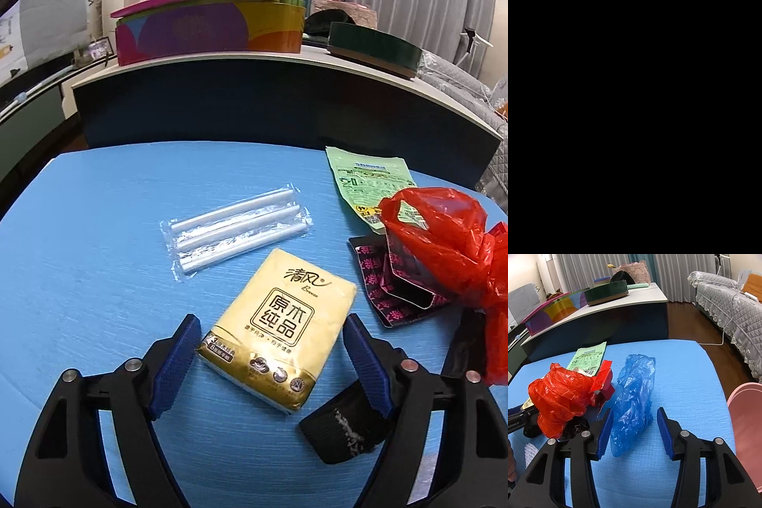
The front-to-back separation from the spot at pixel <325, 379> back to the blue worktop @ <77, 242> is 5.0 centimeters.
Of the two, the spot at pixel <146, 394> and the spot at pixel <110, 275>, the one nearest the camera is the spot at pixel <146, 394>.
The distance between the lens and the spot at pixel <375, 446> is 6.6 centimeters.
As for the spot at pixel <221, 306> and the spot at pixel <269, 168>, the farther away is the spot at pixel <269, 168>.
The distance between the lens and the spot at pixel <75, 259> is 15.0 centimeters.
